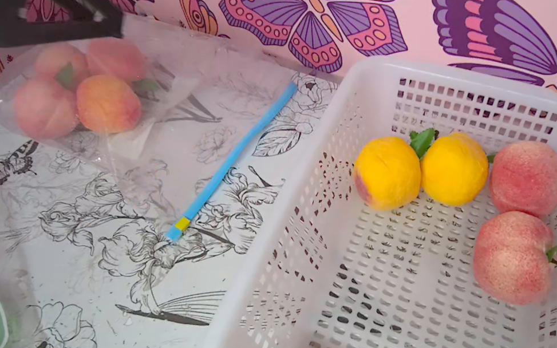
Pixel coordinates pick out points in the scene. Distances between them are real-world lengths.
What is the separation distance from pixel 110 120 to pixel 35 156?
0.113 meters

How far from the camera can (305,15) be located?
56.1 centimetres

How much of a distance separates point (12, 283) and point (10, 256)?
0.109 ft

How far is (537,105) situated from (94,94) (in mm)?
501

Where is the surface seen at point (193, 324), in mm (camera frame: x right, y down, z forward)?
(-77, 133, 378)

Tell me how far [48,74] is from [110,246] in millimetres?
230

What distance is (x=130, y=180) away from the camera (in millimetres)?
501

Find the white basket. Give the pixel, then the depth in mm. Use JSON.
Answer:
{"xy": [273, 316], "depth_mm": 313}

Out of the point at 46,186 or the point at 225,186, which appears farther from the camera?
the point at 46,186

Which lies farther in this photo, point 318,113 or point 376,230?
point 318,113

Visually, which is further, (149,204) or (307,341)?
(149,204)

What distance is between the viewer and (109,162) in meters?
0.522

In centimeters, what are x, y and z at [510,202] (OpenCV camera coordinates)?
(22.7, 2.6, 34.6)

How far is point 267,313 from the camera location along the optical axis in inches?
12.02

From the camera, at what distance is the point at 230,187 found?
1.545 ft

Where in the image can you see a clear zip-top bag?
[166, 119]

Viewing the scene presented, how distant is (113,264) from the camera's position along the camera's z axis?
432 mm

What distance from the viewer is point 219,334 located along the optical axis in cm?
26.0

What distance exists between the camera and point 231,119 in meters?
0.542
